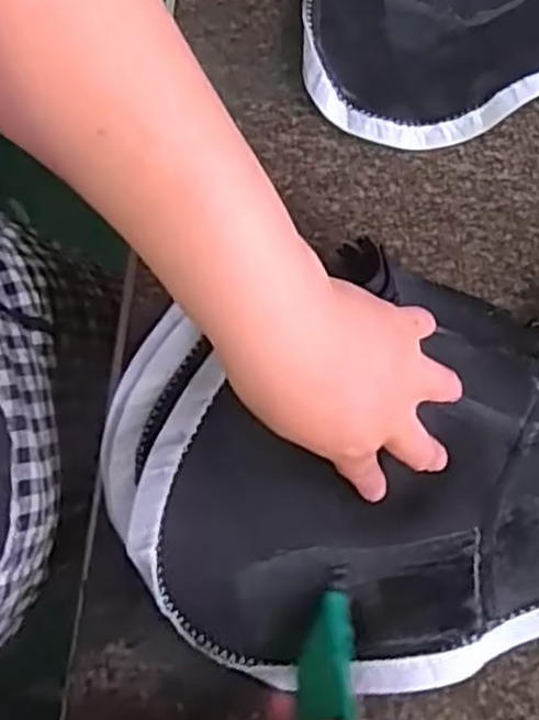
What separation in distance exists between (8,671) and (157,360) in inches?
34.41

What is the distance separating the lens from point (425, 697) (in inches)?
17.08

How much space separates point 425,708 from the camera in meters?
0.43

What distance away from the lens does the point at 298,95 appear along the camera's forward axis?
0.46 metres

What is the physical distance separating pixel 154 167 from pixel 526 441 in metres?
0.26

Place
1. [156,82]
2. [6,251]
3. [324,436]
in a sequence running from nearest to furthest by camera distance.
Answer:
[156,82]
[324,436]
[6,251]

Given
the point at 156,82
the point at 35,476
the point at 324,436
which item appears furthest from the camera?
the point at 35,476

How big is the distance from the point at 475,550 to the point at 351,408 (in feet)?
0.45

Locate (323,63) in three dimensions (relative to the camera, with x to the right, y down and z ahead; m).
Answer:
(0.032, -0.191, 0.448)

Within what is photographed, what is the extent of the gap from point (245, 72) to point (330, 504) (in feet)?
0.89

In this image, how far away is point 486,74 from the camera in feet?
1.47

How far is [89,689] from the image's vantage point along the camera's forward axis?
0.45 m

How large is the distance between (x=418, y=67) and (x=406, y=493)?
265mm

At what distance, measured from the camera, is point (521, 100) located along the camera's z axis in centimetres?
42.4

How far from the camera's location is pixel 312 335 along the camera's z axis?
12.46 inches

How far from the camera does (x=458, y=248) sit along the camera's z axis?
1.456 feet

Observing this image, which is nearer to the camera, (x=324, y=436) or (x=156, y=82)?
(x=156, y=82)

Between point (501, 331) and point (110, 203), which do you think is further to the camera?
point (501, 331)

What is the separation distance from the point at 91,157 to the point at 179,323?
17.5 cm

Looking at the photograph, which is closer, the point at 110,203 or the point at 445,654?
the point at 110,203

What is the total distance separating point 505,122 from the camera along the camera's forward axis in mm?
443

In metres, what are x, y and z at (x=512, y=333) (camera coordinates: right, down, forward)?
(0.144, -0.015, 0.426)

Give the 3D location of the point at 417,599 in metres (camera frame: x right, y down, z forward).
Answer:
(0.081, 0.123, 0.418)
